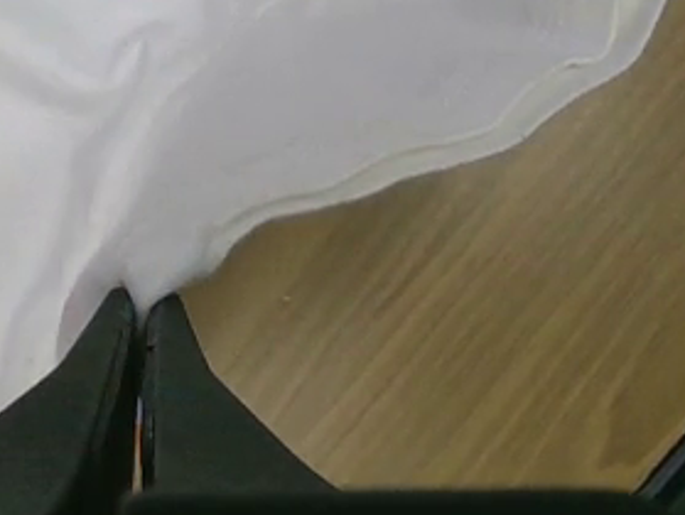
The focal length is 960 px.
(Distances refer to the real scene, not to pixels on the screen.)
The vector from the spot at pixel column 278, row 445 to the spot at pixel column 666, row 499 has a length of 12.0 inches.
The distance from the camera to the spot at pixel column 622, row 420 is 13.9 inches.
Measured from the camera, the closer of the spot at pixel column 683, row 25 and the spot at pixel column 72, row 474 is the spot at pixel column 72, row 474.
